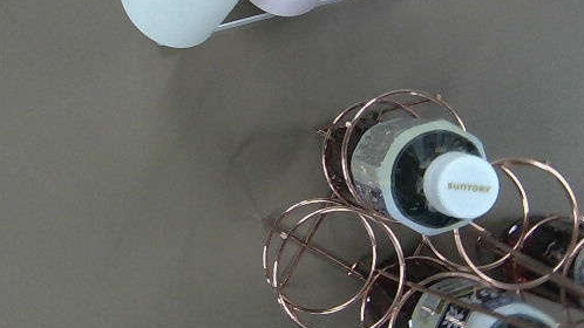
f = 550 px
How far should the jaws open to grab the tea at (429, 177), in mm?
64 millimeters.
